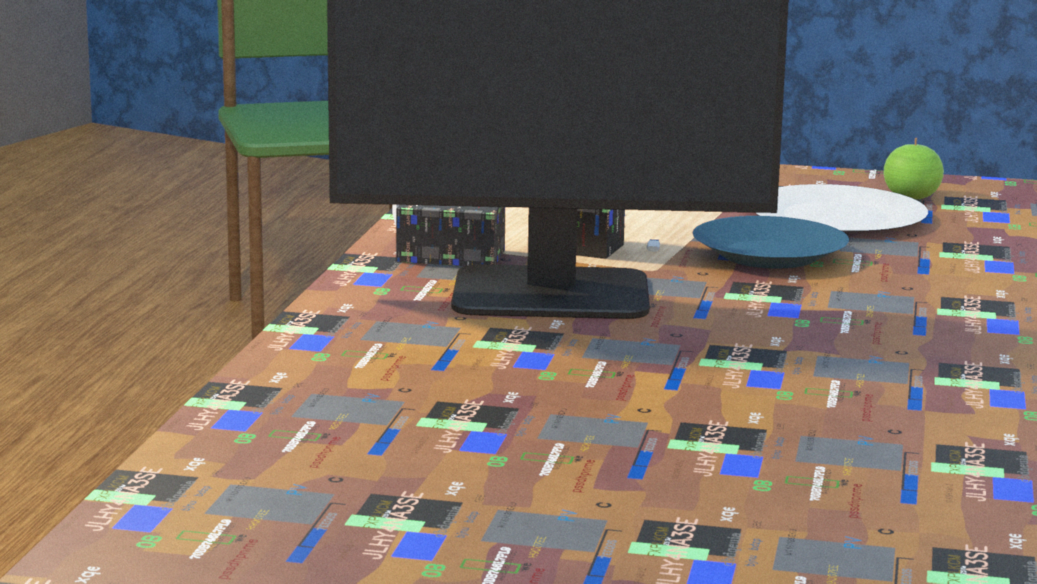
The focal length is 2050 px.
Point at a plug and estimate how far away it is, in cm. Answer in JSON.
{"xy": [653, 245], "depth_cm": 250.4}
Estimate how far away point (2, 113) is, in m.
6.221
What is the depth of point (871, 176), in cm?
289.7
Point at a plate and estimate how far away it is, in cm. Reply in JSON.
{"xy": [848, 207], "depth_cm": 271.2}
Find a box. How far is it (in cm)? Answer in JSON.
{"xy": [449, 234], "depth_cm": 242.5}
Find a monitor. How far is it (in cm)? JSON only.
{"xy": [556, 124], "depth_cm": 226.8}
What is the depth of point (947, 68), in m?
5.105
